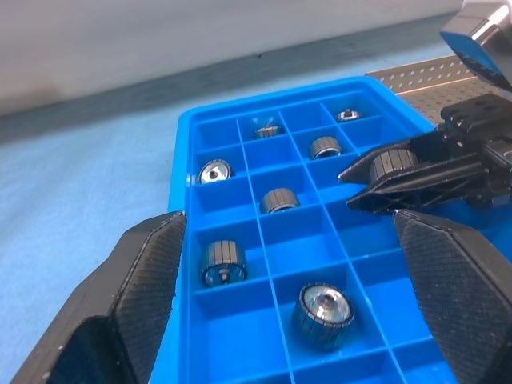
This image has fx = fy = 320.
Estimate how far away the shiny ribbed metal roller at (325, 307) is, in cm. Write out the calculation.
True span ≈ 3.7 cm
Opposite edges: (312, 345), (333, 286)
Span in pixels = √((333 - 312)² + (345 - 286)²) = 63 px
Depth = focal length × true span / span in pixels = 320 × 3.7 / 63 = 18.8 cm
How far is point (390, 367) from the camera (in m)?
0.16
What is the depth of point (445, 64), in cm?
44.8
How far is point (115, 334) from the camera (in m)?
0.06
